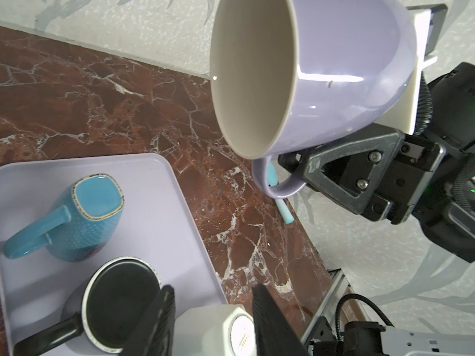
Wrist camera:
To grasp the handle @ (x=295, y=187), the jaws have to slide right.
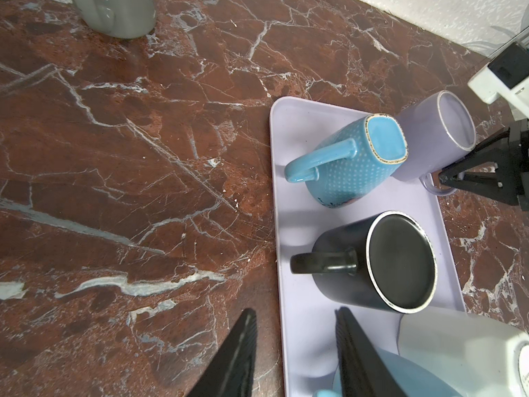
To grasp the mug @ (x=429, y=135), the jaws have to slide right.
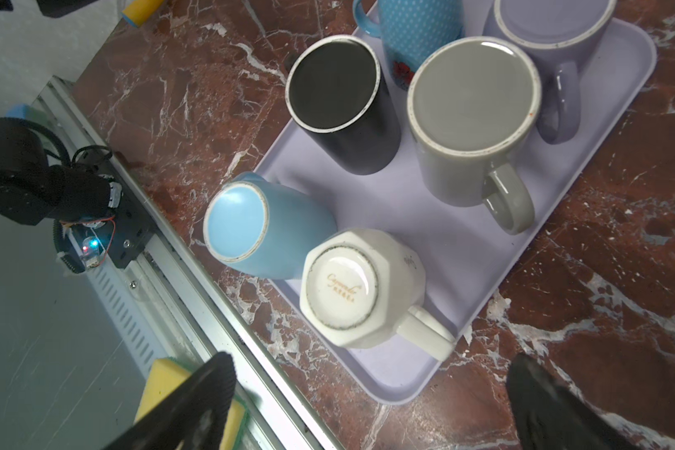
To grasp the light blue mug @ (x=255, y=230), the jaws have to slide left.
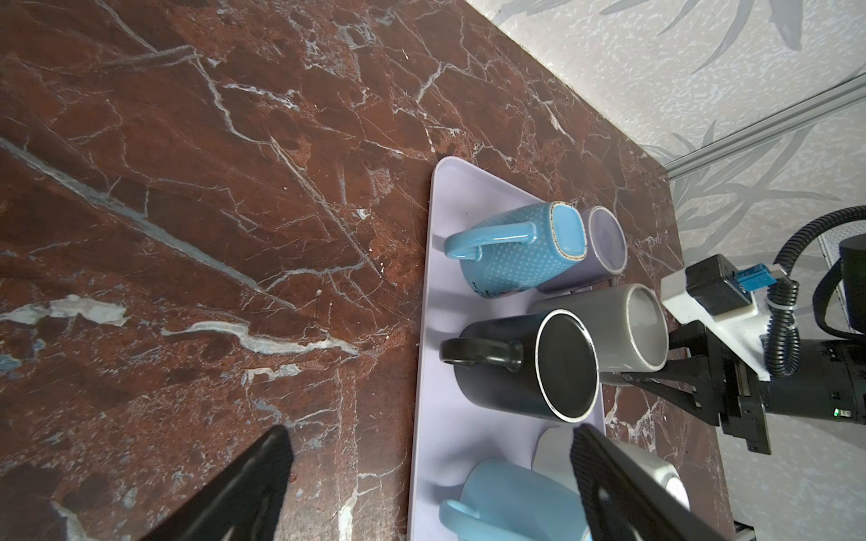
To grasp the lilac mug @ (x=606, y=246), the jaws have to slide right.
